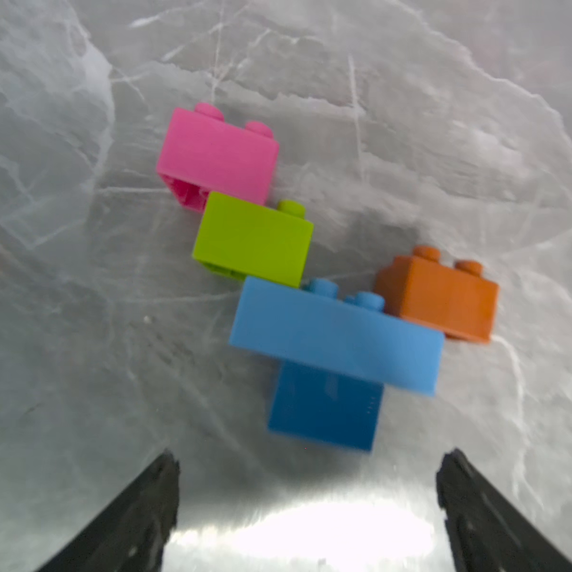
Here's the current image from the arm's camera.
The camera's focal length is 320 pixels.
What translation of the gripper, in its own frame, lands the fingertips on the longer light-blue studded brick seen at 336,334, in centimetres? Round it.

right by 1, up by 4 and forward by 1

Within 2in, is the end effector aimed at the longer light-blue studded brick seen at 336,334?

Yes

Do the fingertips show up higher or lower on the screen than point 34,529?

Higher

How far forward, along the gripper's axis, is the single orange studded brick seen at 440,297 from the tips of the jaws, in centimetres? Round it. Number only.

3

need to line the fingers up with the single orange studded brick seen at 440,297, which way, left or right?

right

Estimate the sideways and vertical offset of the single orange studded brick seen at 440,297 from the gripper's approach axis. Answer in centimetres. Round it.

right by 4 and up by 4

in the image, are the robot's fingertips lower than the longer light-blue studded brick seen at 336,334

Yes

